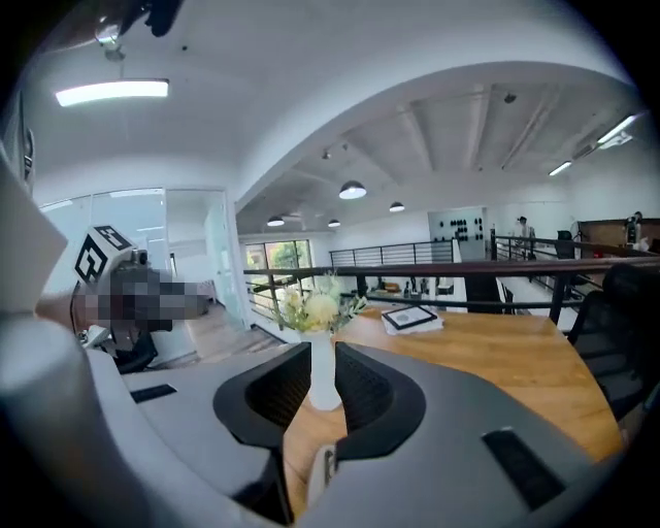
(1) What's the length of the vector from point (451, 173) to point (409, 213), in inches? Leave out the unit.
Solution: 90.0
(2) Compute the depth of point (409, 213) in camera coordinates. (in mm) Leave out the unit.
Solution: 5976
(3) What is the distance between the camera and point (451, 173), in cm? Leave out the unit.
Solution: 443.1
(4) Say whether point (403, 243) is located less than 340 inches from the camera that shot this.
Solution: Yes.
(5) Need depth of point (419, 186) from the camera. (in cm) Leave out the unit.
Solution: 526.6
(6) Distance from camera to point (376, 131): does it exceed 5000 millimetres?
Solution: No.
